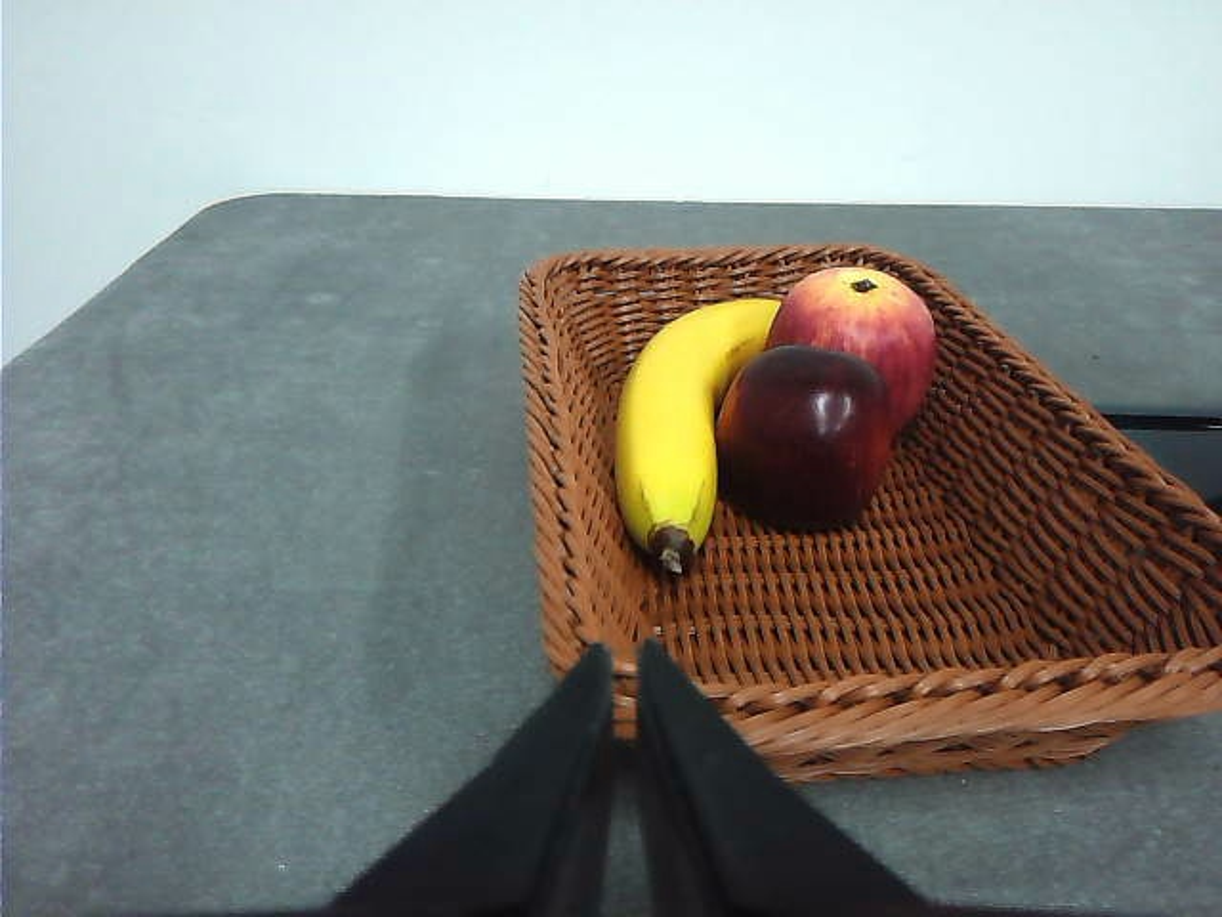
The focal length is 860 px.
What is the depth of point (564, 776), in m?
0.086
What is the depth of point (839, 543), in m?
0.325
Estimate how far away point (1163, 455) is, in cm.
39.5
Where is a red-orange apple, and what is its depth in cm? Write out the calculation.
Position in the image: (854, 310)
Edges: (793, 287), (931, 377)
Size in the image = √((931 − 793)² + (377 − 287)²) = 165 px
Real size ≈ 6.7 cm
Depth = focal length × real size / size in the image = 860 × 6.7 / 165 = 34.9 cm
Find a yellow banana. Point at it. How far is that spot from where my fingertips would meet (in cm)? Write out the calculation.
Where the fingertips would meet: pixel (632, 667), depth ≈ 12.3 cm
Yellow banana: pixel (676, 383), depth ≈ 33.8 cm
Ahead = object depth − fingertip depth = 33.8 − 12.3 = 21.5 cm
Right of the fingertips ≈ 1.9 cm
Down from the fingertips ≈ -5.9 cm
Total distance = √(ahead² + right² + down²) = √(21.5² + 1.9² + (-5.9)²) = 22.4 cm
